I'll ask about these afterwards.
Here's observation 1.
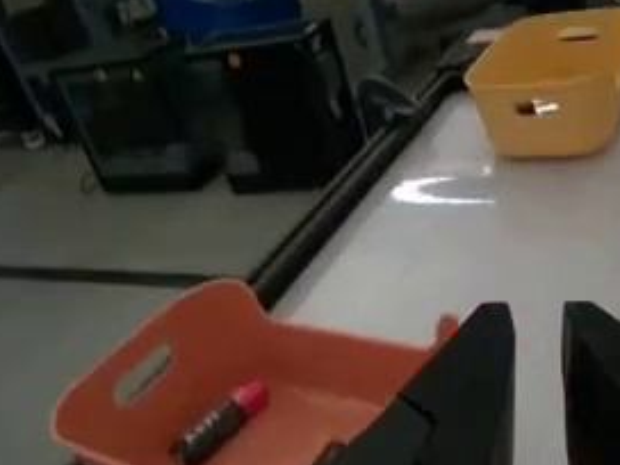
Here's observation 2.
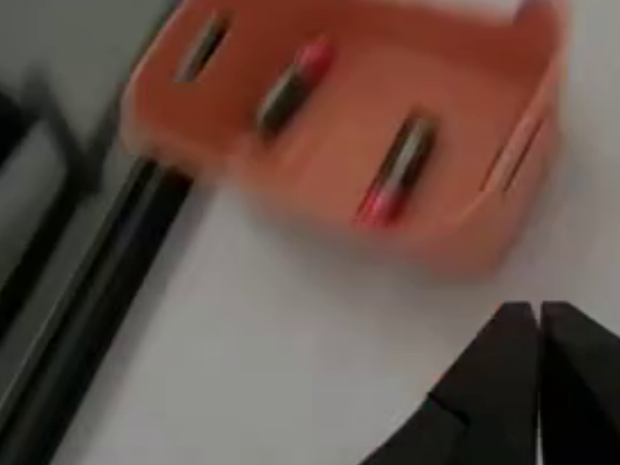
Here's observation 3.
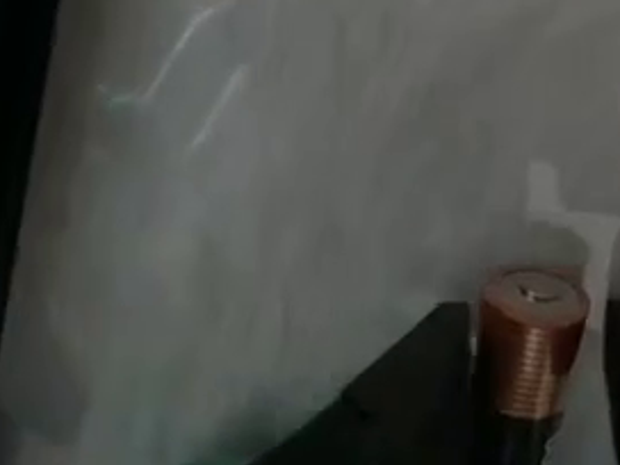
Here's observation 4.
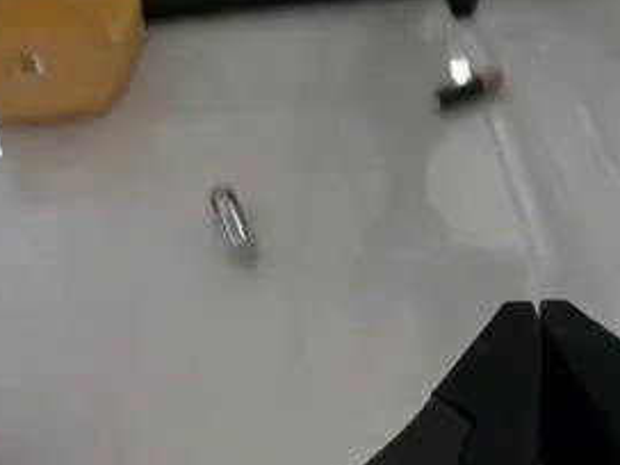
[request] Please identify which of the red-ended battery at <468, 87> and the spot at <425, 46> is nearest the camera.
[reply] red-ended battery at <468, 87>
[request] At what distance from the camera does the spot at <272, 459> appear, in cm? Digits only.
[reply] 30
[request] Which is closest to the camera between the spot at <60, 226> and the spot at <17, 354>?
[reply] spot at <17, 354>
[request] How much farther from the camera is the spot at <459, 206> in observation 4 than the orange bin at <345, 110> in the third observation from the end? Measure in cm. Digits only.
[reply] 8
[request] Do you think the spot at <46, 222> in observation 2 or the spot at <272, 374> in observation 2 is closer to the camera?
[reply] spot at <272, 374> in observation 2
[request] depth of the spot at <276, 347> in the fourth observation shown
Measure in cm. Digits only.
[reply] 34
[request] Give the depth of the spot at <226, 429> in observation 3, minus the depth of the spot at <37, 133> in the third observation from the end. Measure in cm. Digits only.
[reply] -155
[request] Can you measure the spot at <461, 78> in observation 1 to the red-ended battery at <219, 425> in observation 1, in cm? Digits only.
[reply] 42
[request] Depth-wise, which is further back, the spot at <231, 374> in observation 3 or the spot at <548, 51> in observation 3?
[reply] spot at <231, 374> in observation 3
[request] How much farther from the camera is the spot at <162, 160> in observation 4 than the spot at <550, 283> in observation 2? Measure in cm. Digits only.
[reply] 23
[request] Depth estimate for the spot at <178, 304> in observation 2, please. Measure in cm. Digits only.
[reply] 31
